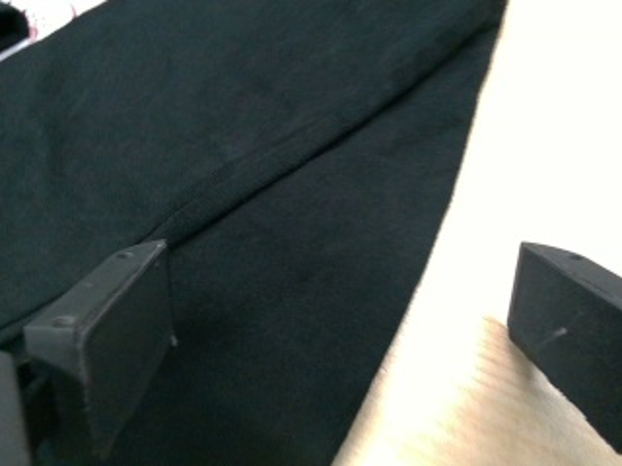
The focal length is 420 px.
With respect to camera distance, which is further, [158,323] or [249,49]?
[249,49]

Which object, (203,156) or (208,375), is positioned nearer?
(208,375)

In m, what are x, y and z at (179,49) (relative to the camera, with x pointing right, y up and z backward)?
(-0.049, 0.069, -0.156)

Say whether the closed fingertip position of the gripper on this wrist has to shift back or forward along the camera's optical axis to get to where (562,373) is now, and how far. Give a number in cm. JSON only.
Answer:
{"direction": "back", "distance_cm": 3.8}

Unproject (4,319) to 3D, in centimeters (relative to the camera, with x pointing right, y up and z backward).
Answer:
(-7.8, -2.2, -10.5)

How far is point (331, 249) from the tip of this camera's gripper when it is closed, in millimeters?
4

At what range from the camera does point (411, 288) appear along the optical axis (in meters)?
0.110

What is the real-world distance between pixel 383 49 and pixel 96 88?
0.338ft

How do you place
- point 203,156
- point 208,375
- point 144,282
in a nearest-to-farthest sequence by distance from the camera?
point 144,282 < point 208,375 < point 203,156

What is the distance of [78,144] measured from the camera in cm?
13.4

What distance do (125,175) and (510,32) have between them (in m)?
0.148

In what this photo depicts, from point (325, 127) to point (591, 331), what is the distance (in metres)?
0.092

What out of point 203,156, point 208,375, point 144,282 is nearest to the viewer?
point 144,282

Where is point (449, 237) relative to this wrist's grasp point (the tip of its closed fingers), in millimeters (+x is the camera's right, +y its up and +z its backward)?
(32, 5, -5)

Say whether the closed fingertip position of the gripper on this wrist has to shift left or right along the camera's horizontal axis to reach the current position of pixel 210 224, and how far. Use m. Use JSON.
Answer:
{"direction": "left", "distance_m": 0.035}

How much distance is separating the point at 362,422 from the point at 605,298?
0.055 meters

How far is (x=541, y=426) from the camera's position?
0.094 m

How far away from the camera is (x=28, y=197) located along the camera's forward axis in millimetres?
124

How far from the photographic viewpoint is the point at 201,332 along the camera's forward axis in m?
0.105

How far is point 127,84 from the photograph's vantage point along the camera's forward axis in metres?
0.147

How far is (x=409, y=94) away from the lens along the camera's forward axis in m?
0.142

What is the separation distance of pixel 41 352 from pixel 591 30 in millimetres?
200

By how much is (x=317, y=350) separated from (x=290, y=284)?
19 mm

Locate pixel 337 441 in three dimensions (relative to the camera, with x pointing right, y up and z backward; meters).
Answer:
(0.006, -0.046, -0.093)

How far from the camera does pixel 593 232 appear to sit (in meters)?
0.118

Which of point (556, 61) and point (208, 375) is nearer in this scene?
point (208, 375)

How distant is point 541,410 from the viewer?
9.5cm
